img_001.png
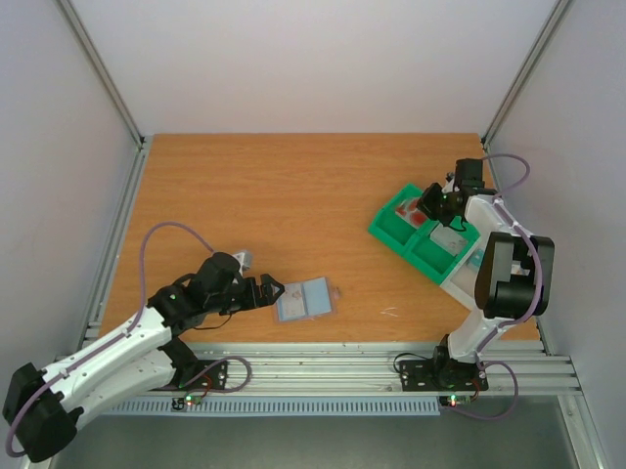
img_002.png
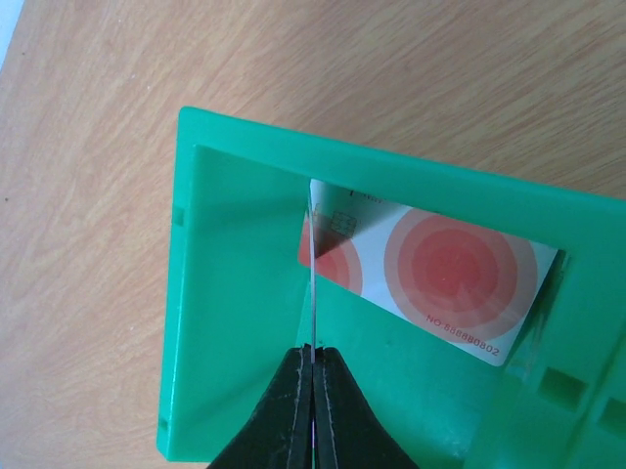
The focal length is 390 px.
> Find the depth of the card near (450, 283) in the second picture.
140 mm
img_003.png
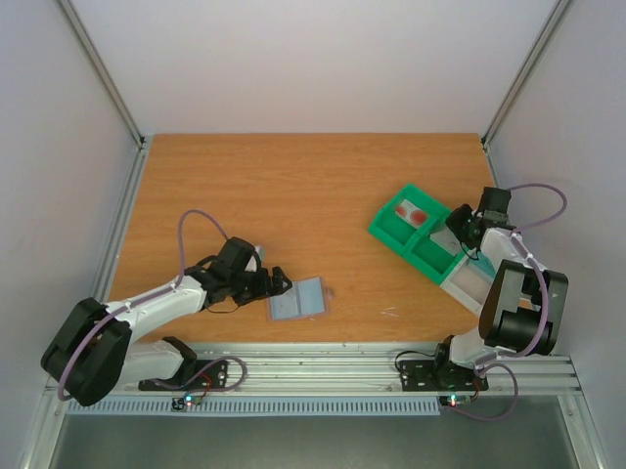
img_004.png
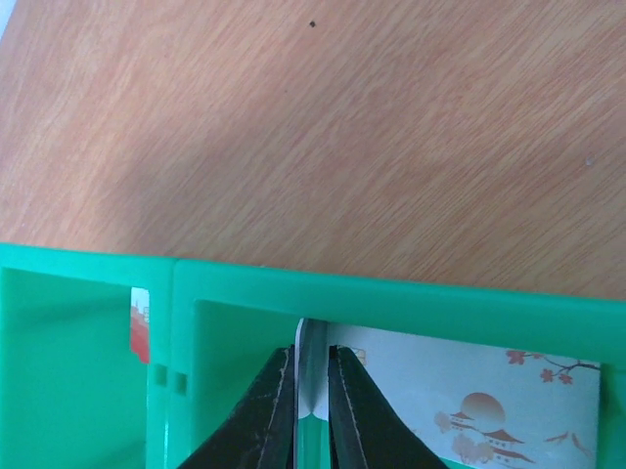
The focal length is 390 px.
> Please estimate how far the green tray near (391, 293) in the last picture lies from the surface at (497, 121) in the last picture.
96 mm
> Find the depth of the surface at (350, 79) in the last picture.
169 mm
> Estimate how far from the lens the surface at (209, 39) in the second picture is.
213 mm
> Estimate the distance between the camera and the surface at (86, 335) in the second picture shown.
364 mm
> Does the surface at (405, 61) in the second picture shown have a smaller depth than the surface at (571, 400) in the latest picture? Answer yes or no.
no
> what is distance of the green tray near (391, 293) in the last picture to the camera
79 mm
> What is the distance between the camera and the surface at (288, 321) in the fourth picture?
138 mm
